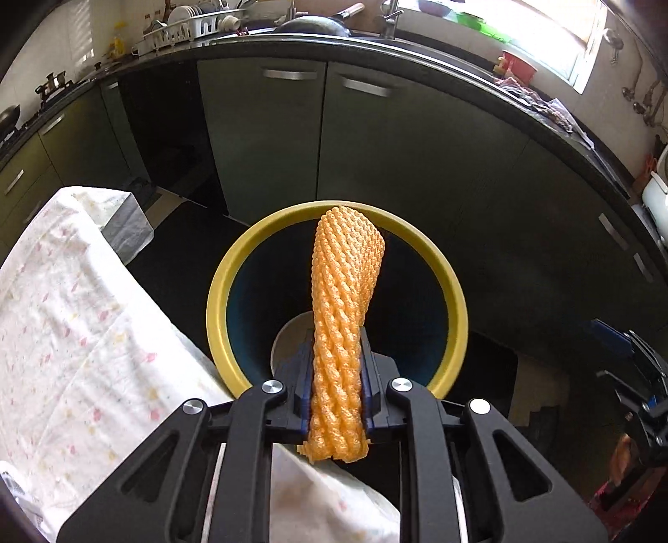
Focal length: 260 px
Query: For this photo, is point column 290, row 418 or point column 537, row 362 closer to the camera?
Result: Point column 290, row 418.
Query: Point column 482, row 328 is less than 390 mm from camera, true?
Result: No.
Query: Who is nearer to the camera, point column 509, row 366 or point column 131, row 199?
Result: Point column 131, row 199.
